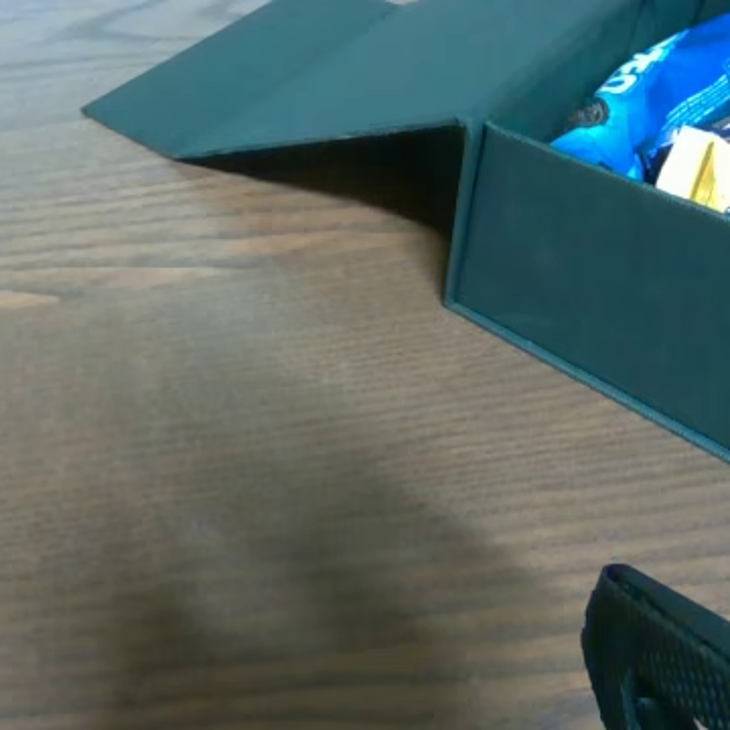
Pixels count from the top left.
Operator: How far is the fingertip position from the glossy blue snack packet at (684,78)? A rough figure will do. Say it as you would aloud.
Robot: twenty-eight centimetres
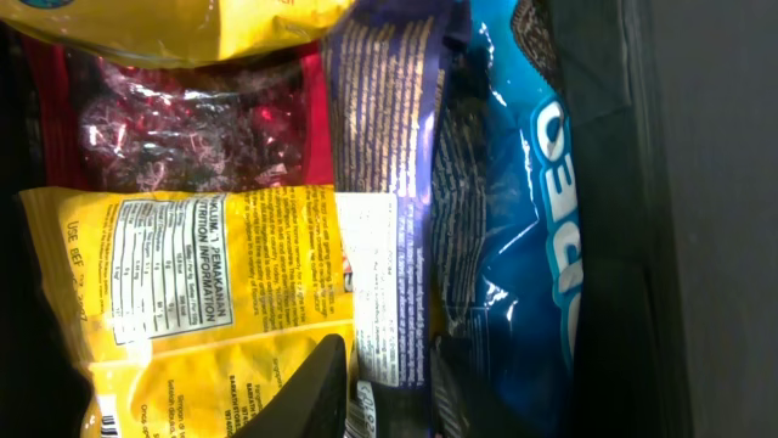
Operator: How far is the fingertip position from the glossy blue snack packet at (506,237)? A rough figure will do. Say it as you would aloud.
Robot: five centimetres
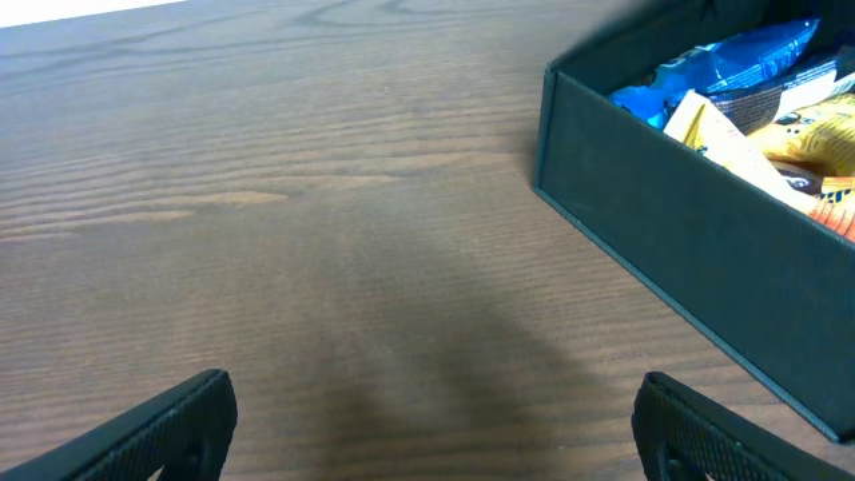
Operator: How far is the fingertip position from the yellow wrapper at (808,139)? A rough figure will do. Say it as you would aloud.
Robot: twenty-six centimetres
